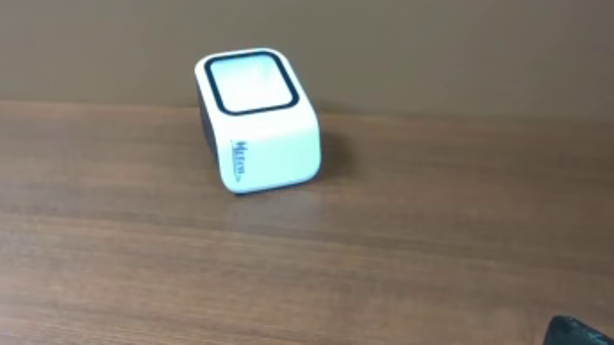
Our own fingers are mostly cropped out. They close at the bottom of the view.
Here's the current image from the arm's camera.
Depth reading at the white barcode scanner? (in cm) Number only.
48
